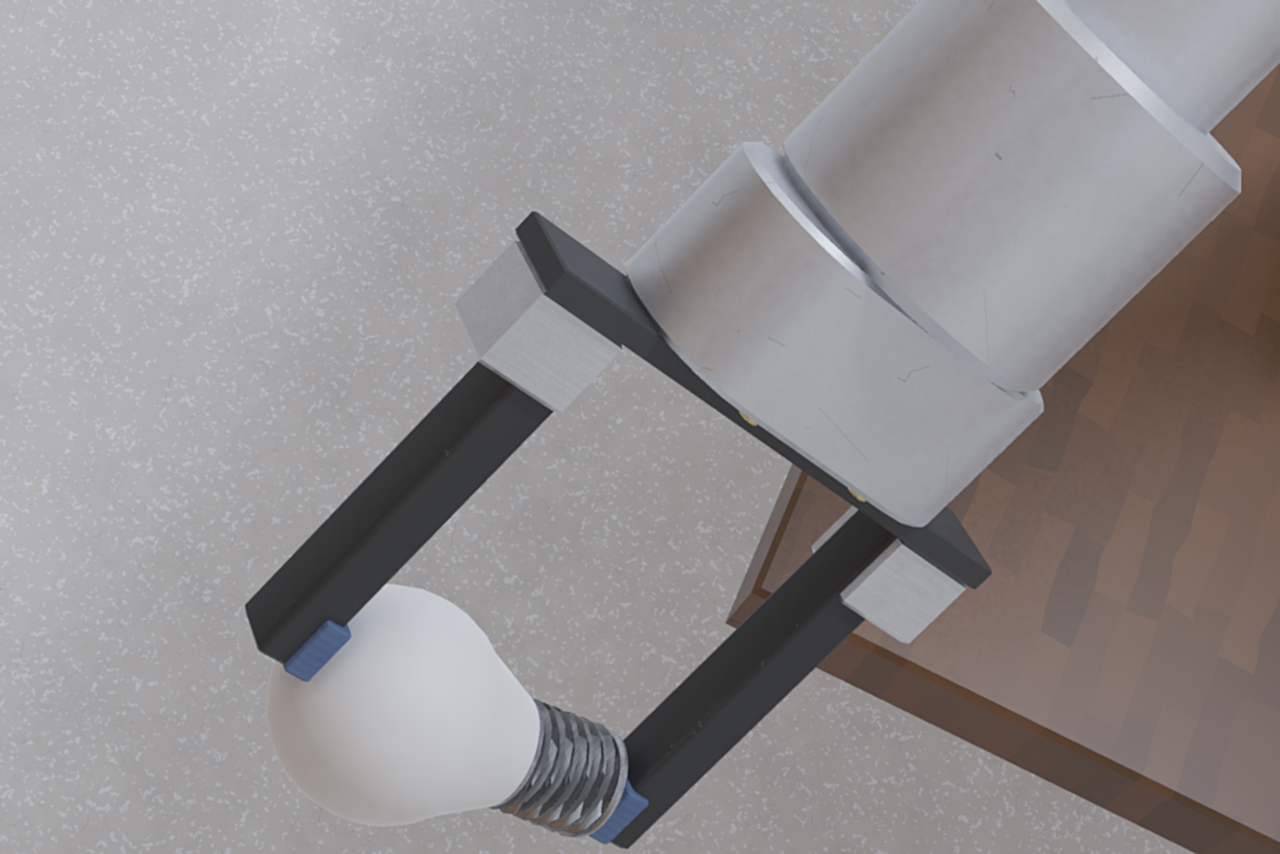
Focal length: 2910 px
What's the depth to the bulb at <437, 728>? Reply in plain English.
From the viewpoint of this photo, the bulb at <437, 728> is 585 mm away.

please estimate depth for the surface at <273, 602>
Reply in plain English.
The scene depth at the surface at <273, 602> is 581 mm.

Using depth, how far is the surface at <1144, 809> from the bulb at <437, 728>? Reply in plain English.
Taking depth into account, the surface at <1144, 809> and the bulb at <437, 728> are 329 mm apart.

